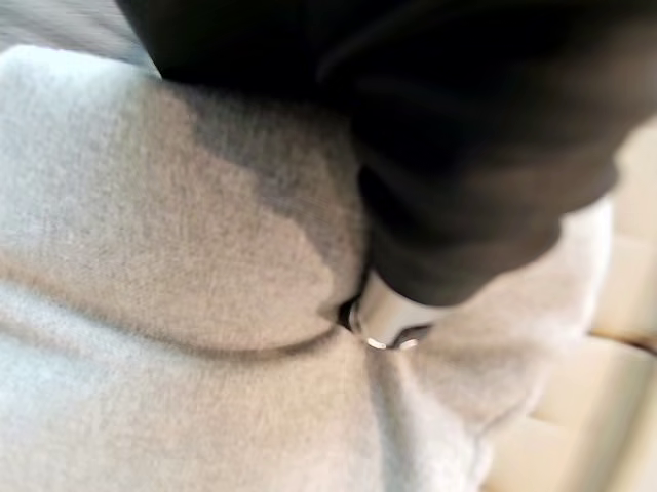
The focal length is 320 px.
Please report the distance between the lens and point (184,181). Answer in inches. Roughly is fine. ~3 in.
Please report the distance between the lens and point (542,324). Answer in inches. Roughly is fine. ~4 in.
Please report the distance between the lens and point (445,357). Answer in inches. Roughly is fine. ~5 in.
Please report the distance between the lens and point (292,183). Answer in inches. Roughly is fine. ~4 in.
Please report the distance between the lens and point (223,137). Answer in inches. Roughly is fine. ~3 in.
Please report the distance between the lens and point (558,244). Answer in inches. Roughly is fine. ~3 in.
